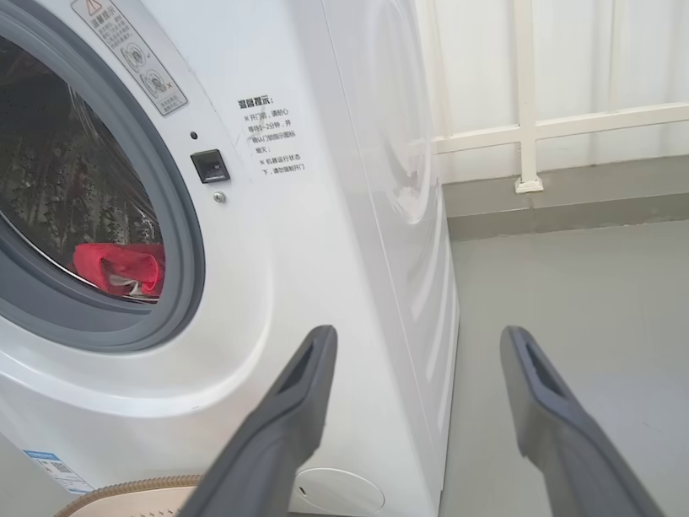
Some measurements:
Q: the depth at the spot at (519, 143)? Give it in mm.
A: I'd estimate 889 mm.
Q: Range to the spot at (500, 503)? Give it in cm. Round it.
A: About 44 cm from the camera.
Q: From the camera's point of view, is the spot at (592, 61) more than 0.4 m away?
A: yep
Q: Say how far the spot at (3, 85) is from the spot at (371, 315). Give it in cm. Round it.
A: About 48 cm, straight-line.
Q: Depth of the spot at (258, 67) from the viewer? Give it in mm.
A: That's 229 mm.
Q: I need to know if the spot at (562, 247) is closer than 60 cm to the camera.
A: nope
